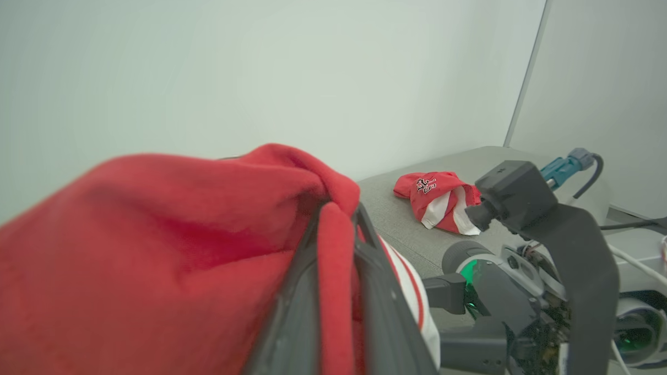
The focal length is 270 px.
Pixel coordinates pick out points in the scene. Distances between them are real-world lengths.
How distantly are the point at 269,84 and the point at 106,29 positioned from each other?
264 mm

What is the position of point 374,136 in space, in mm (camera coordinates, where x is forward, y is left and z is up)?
(815, -125, 153)

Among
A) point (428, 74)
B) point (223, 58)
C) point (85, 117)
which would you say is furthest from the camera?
point (428, 74)

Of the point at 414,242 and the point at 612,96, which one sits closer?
the point at 414,242

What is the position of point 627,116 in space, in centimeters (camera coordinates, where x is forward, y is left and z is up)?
(89.6, -104.9, 25.7)

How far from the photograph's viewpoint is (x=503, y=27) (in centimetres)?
101.8

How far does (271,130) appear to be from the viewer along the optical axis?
597 mm

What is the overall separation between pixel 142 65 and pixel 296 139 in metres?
0.320

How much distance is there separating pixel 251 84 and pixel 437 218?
44.4cm

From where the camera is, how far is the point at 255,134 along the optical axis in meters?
0.577

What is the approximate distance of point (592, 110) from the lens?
969 mm

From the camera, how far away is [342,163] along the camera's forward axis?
0.776 m

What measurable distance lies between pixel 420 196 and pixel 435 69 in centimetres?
54.3

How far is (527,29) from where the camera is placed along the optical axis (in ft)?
3.726

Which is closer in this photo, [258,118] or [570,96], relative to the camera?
[258,118]

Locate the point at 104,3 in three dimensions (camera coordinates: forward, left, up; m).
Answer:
(0.360, 0.311, 0.252)

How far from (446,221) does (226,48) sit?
513mm

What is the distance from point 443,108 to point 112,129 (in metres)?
0.934

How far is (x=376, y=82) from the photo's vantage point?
73.9 cm

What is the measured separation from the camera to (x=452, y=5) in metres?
0.803

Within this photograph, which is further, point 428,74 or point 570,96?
point 570,96

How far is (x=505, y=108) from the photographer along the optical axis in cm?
128.9

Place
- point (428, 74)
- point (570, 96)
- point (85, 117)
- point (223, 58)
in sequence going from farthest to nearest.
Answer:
point (570, 96) > point (428, 74) > point (223, 58) > point (85, 117)
